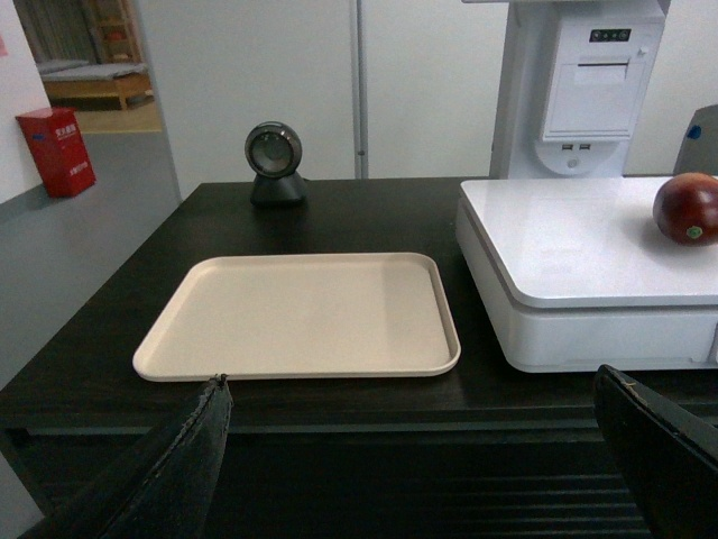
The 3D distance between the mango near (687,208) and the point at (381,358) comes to 29.8 centimetres.
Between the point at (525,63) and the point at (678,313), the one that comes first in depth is the point at (678,313).
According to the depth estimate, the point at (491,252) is 43.4 centimetres from the camera.
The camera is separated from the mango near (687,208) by 38.8 centimetres.
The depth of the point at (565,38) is 54.3 centimetres.
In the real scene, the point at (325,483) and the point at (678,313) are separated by 32.4 centimetres, point to point.
